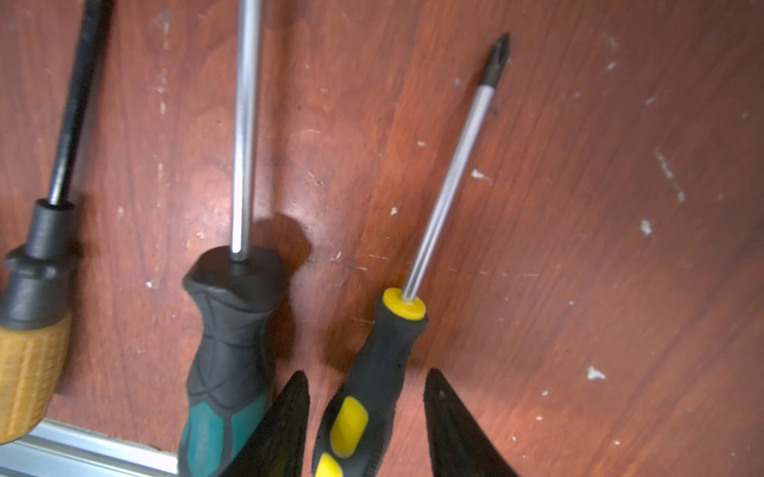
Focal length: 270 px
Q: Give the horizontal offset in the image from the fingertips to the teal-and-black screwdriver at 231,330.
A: Roughly 4.0 cm left for the teal-and-black screwdriver at 231,330.
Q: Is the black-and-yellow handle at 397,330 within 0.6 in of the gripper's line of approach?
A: No.
